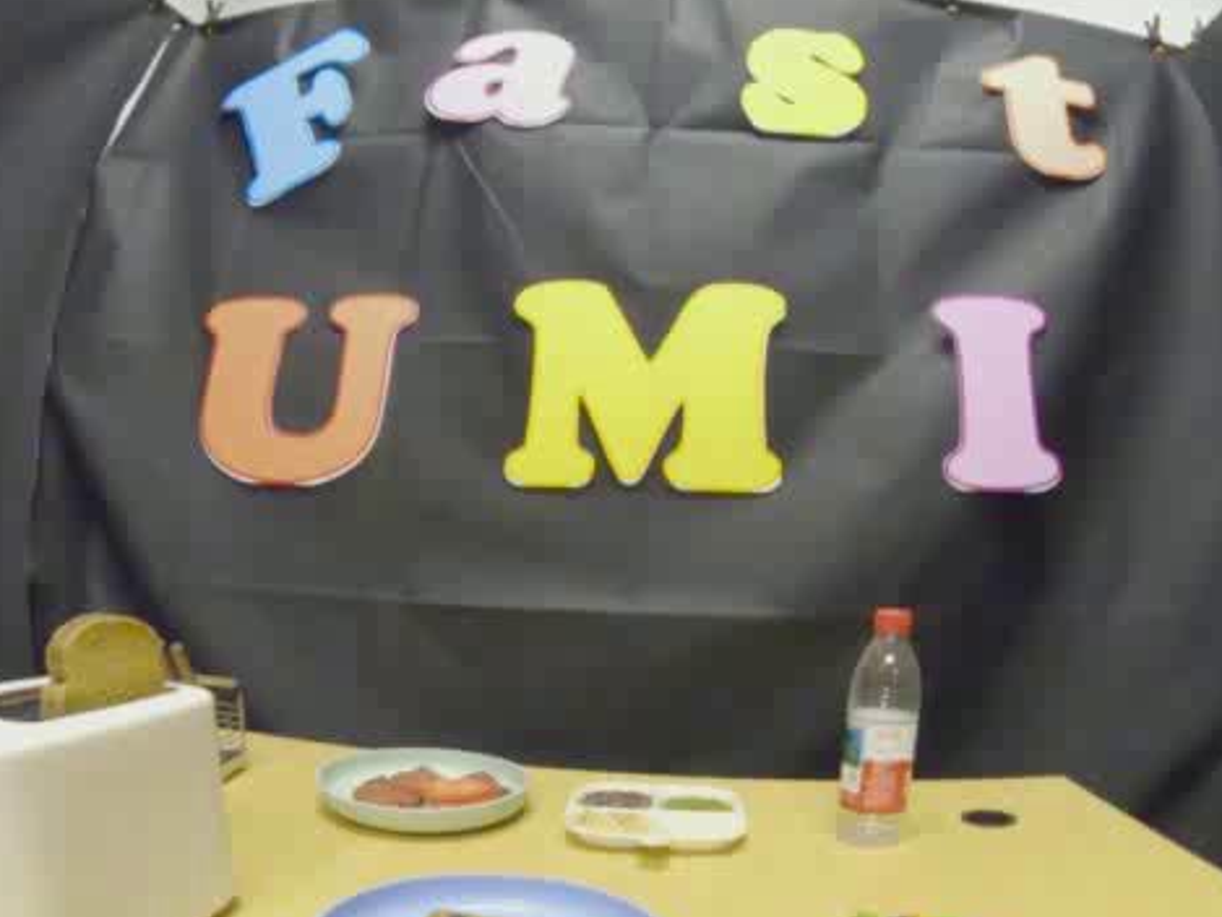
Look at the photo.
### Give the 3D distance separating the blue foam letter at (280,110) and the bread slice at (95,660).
approx. 46.2 in

